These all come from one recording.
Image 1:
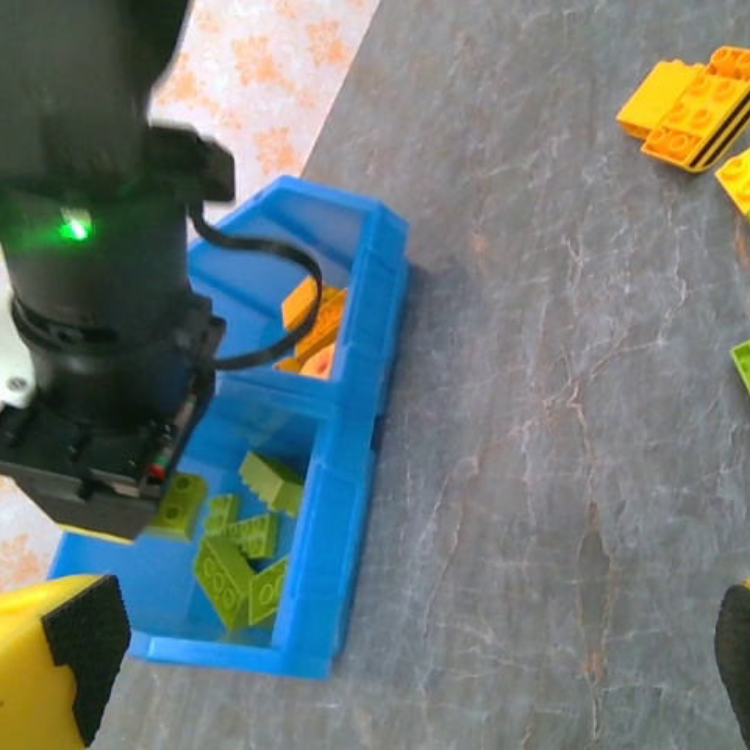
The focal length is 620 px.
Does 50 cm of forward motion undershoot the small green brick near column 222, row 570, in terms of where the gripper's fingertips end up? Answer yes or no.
no
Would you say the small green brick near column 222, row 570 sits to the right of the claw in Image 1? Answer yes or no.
no
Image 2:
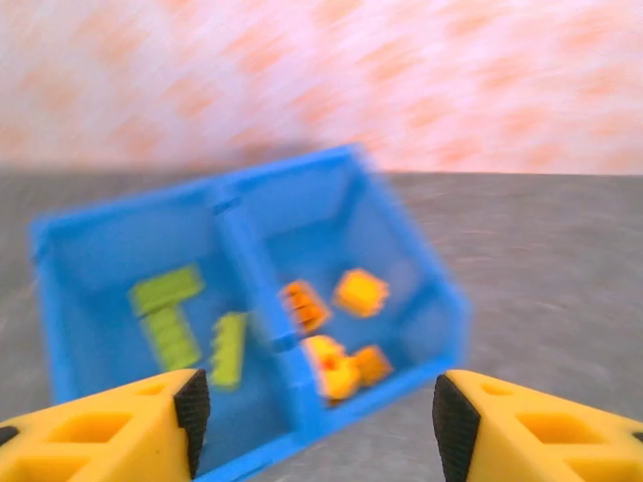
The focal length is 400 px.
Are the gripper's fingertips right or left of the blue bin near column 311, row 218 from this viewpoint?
right
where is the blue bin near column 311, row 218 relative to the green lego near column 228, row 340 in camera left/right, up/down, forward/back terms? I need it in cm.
7.5 cm to the right, 11.9 cm up, 11.7 cm forward
